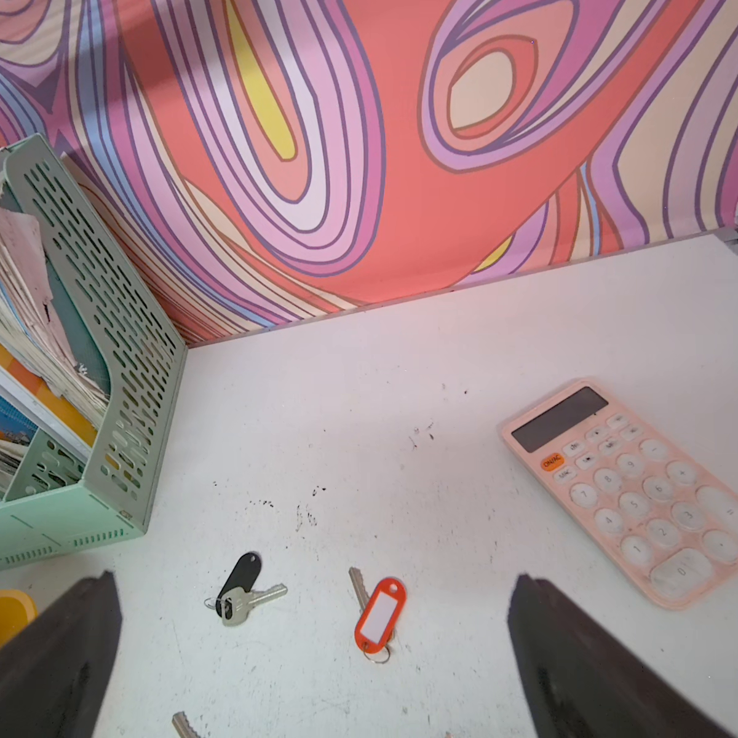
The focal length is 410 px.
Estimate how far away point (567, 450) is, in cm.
31.3
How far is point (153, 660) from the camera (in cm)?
32.1
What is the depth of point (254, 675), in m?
0.293
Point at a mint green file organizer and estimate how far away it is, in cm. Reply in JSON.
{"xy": [72, 505], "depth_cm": 36.2}
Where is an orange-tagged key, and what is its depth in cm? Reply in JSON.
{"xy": [387, 601], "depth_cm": 29.6}
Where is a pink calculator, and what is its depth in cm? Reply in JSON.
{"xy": [679, 531], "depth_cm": 26.3}
